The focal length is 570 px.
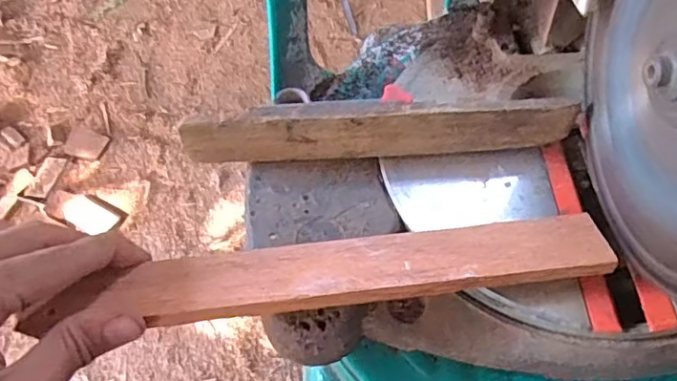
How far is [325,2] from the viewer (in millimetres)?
1262

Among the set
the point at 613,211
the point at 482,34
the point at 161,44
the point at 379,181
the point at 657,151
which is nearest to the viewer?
the point at 657,151

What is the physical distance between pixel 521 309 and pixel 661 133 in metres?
0.104

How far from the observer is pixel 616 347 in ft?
0.907

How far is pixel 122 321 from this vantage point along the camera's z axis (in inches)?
9.52

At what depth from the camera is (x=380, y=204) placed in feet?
1.037

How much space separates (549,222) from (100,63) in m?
1.106

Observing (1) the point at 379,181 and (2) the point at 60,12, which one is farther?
(2) the point at 60,12

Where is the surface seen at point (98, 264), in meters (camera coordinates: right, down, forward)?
(-0.109, 0.033, 0.259)

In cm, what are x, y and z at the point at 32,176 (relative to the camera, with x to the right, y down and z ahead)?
(-53.6, -2.5, 100.2)

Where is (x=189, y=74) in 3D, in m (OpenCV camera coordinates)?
(-0.303, -0.237, 1.161)

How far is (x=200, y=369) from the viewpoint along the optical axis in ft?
2.510

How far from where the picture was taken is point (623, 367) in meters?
0.285

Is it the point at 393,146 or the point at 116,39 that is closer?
the point at 393,146

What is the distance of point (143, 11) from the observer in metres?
1.278

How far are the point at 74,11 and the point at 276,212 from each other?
1.182m

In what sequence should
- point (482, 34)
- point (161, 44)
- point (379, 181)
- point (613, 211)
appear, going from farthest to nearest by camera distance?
1. point (161, 44)
2. point (482, 34)
3. point (379, 181)
4. point (613, 211)

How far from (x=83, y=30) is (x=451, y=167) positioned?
115.7 centimetres

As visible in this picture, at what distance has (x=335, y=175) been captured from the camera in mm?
326

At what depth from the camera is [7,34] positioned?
122.0cm

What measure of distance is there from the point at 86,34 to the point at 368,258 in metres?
1.169

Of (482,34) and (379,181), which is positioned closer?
(379,181)

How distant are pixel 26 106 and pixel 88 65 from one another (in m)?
0.146
